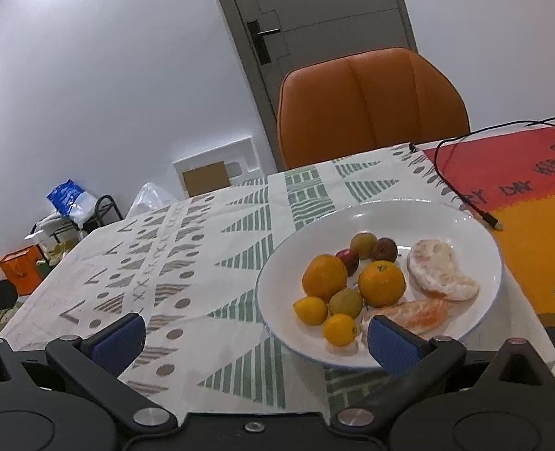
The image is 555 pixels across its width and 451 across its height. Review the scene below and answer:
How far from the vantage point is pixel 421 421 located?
0.052m

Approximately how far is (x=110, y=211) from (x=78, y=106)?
0.672 meters

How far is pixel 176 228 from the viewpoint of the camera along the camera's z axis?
1.779 ft

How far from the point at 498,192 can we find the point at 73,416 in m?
0.463

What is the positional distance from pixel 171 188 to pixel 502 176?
69.99 inches

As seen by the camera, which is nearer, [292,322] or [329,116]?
[292,322]

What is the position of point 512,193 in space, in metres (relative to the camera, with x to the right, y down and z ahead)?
(0.299, -0.042, 0.366)

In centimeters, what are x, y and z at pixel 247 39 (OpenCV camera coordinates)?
(-13.5, -91.9, 154.5)

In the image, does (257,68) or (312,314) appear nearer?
(312,314)

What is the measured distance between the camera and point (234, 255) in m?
0.417

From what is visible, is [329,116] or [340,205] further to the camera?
[329,116]

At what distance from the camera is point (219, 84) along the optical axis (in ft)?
5.436

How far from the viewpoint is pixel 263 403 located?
23.0cm

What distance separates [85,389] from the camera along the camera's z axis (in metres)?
0.059

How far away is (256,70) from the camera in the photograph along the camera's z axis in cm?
161.9

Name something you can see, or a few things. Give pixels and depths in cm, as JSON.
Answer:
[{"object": "white plate", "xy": [478, 229], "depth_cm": 26.8}]

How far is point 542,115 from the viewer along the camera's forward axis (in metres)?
0.745

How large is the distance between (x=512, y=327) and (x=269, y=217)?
34.2cm
